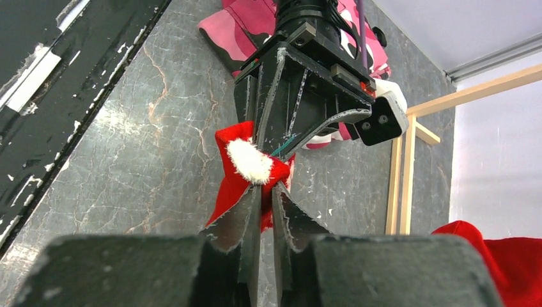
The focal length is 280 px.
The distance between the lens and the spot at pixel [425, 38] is 754 mm.
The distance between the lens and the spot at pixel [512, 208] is 568 mm.
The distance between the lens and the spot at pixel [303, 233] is 79 mm.
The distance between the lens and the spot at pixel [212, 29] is 363 mm.
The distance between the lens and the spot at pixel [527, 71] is 394 mm.
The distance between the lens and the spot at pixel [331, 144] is 475 mm.
